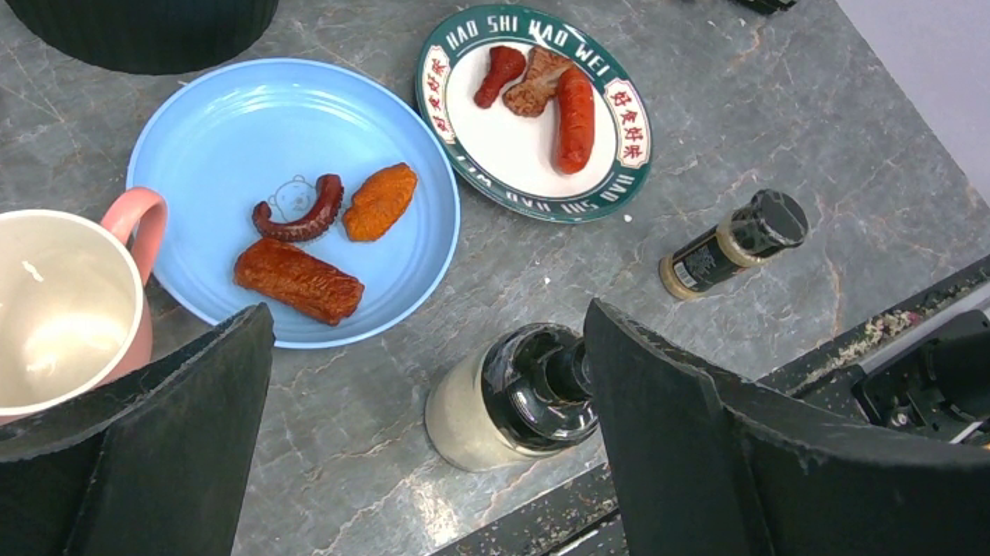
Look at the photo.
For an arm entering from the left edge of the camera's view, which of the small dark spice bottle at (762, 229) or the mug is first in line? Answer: the mug
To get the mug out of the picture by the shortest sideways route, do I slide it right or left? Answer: left
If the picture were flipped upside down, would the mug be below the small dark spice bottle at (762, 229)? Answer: no
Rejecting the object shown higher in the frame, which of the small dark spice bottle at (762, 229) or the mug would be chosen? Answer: the mug
